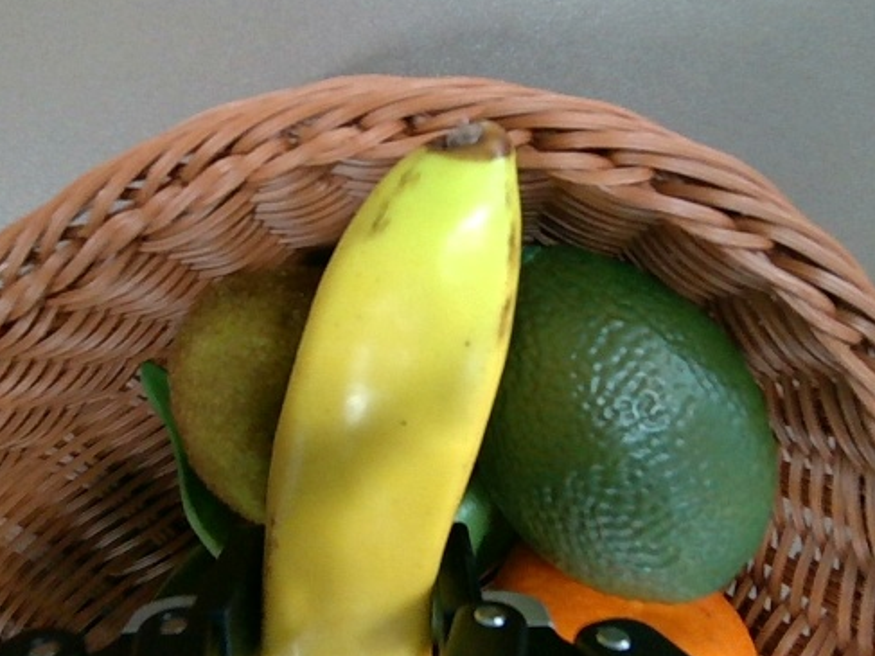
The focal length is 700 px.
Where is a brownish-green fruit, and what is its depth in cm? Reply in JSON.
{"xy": [229, 394], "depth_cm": 14.8}
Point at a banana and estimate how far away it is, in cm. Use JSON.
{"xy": [390, 414], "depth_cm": 11.8}
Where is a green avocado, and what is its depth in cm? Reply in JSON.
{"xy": [631, 428], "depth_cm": 13.8}
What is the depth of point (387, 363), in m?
0.116
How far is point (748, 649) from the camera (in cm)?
17.1
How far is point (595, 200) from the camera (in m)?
0.131
